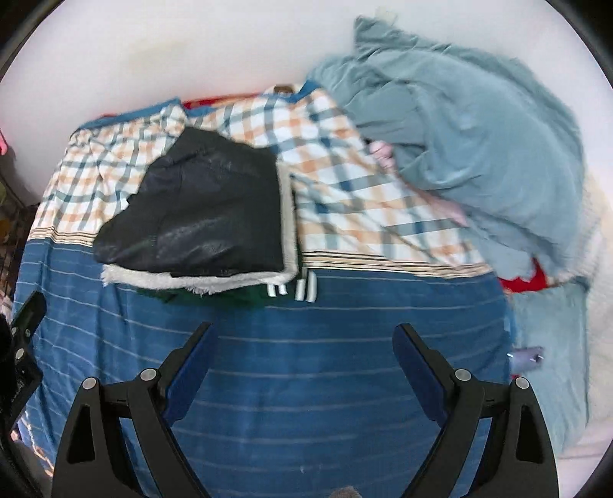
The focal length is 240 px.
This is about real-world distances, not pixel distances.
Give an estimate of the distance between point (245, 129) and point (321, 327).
54.9 cm
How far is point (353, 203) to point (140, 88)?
86.4 cm
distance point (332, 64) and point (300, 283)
58.4 cm
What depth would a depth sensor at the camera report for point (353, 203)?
55.3 cm
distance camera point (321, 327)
46.9 cm
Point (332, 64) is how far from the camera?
47.8 cm
